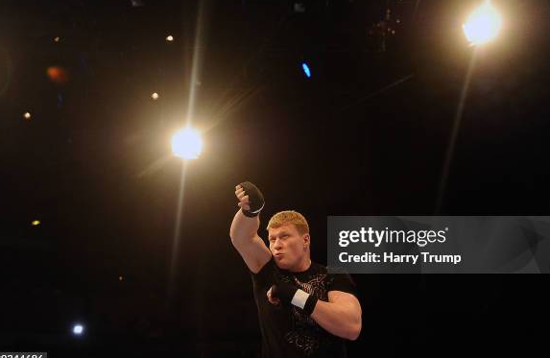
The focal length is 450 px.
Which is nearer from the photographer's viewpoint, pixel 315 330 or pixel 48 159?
pixel 315 330

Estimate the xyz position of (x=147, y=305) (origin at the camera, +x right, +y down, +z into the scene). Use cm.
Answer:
(-216, 215, 765)

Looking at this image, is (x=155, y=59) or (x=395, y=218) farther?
(x=395, y=218)

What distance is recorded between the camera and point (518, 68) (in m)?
5.72

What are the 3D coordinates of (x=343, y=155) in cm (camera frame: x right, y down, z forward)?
(109, -37, 723)

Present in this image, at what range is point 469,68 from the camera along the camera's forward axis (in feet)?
18.8

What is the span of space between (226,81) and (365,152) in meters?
2.54

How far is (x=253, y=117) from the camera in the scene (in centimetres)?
646

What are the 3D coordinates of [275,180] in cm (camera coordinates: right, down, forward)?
(0, 3, 742)

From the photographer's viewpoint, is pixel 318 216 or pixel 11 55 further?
pixel 318 216

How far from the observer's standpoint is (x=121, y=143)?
260 inches

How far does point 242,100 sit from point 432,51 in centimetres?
252

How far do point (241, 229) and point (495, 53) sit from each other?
14.1 feet

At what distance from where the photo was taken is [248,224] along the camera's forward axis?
116 inches

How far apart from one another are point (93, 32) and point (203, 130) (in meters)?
1.80

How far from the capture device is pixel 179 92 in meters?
6.08

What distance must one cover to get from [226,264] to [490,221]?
440cm

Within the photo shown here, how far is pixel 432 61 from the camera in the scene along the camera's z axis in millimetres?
5690

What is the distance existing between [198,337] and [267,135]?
360cm

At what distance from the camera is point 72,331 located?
746 cm

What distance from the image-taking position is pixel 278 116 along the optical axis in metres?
6.49

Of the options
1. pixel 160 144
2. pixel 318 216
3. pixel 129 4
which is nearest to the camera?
pixel 129 4

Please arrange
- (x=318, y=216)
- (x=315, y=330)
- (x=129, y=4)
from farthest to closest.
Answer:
(x=318, y=216), (x=129, y=4), (x=315, y=330)
